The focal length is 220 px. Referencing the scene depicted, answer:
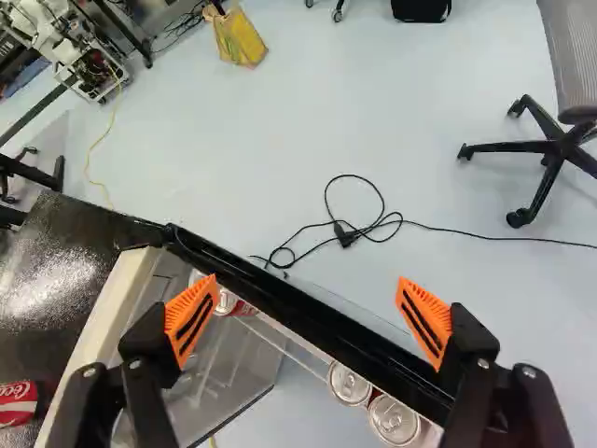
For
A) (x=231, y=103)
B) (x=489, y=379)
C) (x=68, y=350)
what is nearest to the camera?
(x=489, y=379)

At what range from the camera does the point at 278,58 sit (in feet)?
5.478

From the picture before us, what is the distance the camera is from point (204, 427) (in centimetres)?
56.7

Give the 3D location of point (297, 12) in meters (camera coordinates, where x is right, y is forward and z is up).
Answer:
(-0.085, 1.812, 1.817)

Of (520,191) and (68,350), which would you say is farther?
(520,191)

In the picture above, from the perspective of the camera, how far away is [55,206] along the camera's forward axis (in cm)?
43.3

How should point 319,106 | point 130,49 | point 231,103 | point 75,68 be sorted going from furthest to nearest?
point 130,49 > point 75,68 > point 231,103 > point 319,106

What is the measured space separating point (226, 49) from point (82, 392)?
2308mm

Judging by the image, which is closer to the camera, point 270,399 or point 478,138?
point 270,399

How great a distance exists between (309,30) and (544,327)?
2261 millimetres

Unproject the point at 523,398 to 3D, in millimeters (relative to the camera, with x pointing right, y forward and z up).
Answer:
(91, 90, -70)

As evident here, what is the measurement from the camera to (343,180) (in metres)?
1.192

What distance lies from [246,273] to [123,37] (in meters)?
3.349

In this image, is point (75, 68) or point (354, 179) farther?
point (75, 68)

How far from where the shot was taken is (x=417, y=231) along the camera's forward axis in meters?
1.008

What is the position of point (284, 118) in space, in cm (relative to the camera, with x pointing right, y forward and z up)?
(-15.2, 145.5, 74.6)

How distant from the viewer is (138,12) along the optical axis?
2193 mm

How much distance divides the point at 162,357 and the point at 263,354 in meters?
0.842

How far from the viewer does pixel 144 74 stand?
85.72 inches

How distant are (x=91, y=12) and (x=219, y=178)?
2.288 m

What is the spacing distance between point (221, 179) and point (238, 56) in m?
1.053

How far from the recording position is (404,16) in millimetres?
1424

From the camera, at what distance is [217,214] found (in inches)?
53.53
